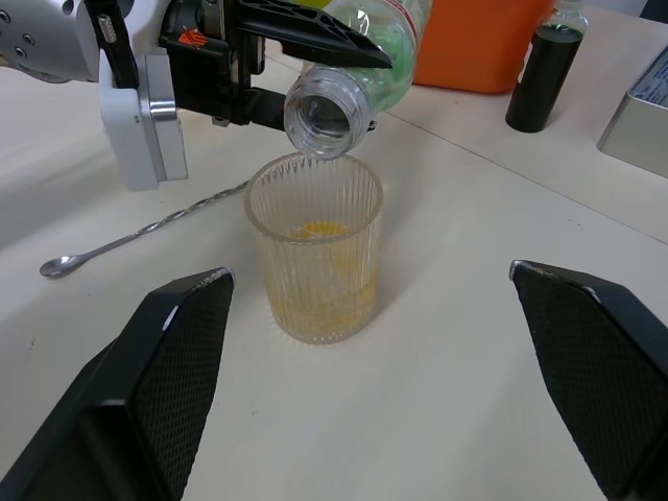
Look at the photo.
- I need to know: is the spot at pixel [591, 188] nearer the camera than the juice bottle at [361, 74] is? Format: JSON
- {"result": false}
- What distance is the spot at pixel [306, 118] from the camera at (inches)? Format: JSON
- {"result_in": 8}
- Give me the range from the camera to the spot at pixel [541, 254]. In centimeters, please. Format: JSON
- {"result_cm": 29}
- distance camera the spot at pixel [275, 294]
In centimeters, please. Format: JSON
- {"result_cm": 23}
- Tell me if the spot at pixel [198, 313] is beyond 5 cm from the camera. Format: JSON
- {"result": true}
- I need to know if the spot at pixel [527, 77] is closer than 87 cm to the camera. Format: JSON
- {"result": true}
